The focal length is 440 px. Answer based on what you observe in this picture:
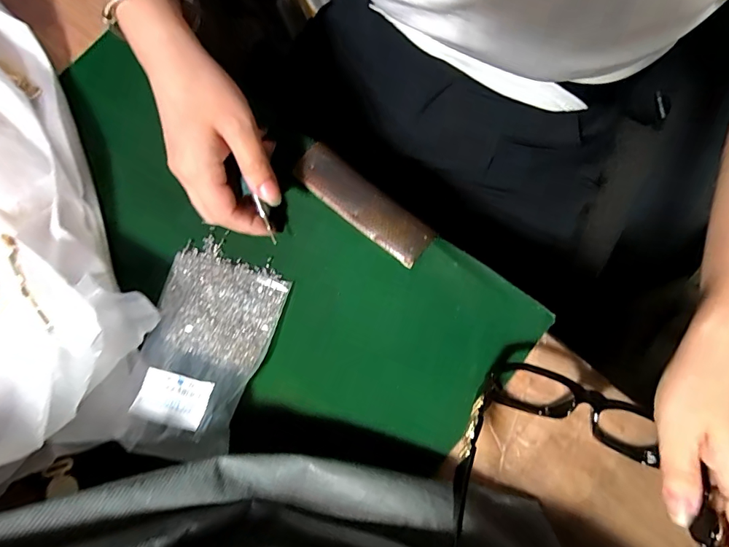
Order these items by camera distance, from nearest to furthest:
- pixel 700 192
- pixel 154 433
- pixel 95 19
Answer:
1. pixel 154 433
2. pixel 95 19
3. pixel 700 192

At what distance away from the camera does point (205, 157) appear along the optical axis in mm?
279

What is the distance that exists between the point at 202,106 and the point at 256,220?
0.260 feet

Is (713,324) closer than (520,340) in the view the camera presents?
Yes

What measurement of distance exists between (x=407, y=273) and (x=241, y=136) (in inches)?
5.73

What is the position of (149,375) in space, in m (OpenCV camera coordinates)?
(-0.140, 0.067, 0.299)

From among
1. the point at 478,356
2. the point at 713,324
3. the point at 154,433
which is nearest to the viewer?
the point at 713,324

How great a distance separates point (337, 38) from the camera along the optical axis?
477 mm

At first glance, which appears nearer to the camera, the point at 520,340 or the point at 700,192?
the point at 520,340

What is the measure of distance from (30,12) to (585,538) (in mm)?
586

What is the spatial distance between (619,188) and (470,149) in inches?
11.43

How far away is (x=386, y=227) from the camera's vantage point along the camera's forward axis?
0.328m

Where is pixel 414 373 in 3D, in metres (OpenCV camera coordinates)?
(0.036, 0.071, 0.313)

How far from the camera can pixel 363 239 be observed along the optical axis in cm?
33.3

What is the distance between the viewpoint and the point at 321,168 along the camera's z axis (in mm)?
340

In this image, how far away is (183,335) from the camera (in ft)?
1.052

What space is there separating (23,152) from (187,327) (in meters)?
0.167

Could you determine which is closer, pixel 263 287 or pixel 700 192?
pixel 263 287

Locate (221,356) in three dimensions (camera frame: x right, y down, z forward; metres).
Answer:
(-0.100, 0.058, 0.317)

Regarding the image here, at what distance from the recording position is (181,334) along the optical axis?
1.051 feet

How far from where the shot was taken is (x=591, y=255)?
57.0 centimetres

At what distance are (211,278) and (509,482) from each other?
0.255m

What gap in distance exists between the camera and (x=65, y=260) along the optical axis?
1.036ft
